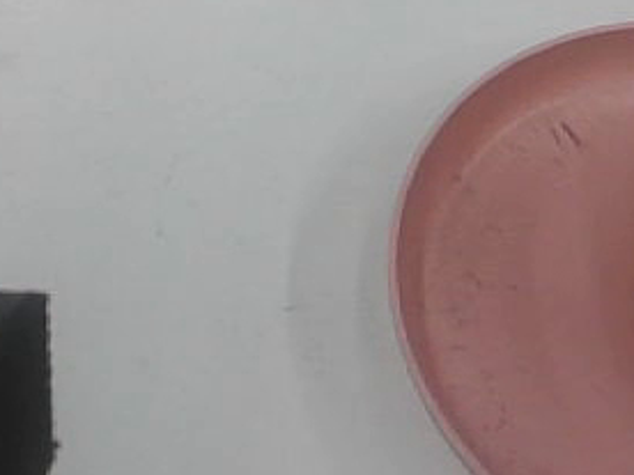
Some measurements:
In camera coordinates, the plate @ (531, 326) has a depth of 0.389 meters.
The camera sees the spot at (416, 356) at a depth of 0.370 meters.
The distance between the lens and the spot at (205, 154) is 0.445 meters.
Between the spot at (44, 44) and the spot at (150, 352), the one more in the foreground is the spot at (150, 352).
The depth of the spot at (575, 83) is 0.428 meters.
